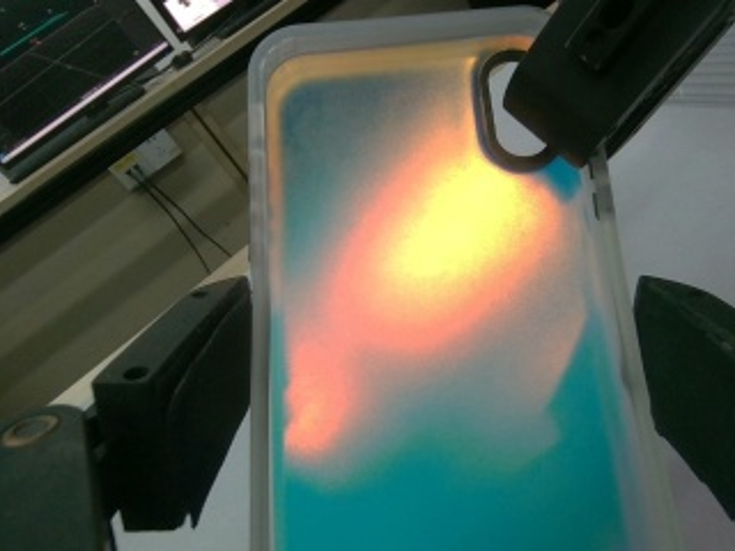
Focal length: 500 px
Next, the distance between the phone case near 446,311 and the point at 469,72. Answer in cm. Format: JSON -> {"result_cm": 5}
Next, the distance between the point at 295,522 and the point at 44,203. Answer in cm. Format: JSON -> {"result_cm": 138}
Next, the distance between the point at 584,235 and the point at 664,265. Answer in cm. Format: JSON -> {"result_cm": 13}
